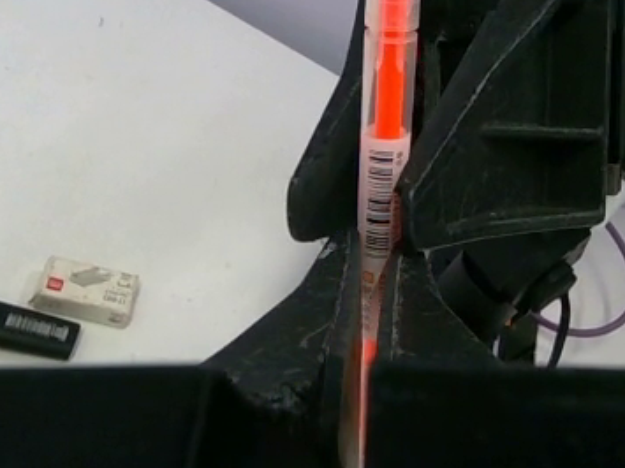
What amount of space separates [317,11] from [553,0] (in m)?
0.612

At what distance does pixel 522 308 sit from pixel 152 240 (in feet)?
0.853

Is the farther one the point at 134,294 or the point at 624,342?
the point at 624,342

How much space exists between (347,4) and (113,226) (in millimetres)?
368

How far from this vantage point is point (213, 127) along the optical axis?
602 millimetres

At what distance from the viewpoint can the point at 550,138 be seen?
173 mm

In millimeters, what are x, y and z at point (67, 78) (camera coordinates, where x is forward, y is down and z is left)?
(573, -125, 194)

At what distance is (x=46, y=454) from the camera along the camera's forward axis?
0.113 feet

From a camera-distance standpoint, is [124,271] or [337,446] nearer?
[337,446]

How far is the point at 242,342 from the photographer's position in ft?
0.308

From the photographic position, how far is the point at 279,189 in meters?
0.583

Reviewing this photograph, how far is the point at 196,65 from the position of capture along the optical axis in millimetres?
647

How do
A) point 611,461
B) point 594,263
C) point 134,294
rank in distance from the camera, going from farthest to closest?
1. point 594,263
2. point 134,294
3. point 611,461

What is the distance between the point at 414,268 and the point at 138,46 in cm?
56.7

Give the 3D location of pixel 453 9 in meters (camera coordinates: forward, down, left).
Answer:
(0.197, -0.066, -0.042)

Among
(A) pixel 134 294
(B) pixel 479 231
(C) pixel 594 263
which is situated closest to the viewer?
(B) pixel 479 231

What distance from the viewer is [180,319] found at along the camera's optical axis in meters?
0.470

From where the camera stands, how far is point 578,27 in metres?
0.174

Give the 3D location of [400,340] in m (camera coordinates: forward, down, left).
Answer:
(0.090, 0.014, -0.012)

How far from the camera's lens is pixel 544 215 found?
172 millimetres

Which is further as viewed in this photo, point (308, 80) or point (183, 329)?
point (308, 80)

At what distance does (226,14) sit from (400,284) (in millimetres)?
660

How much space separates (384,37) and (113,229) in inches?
15.77
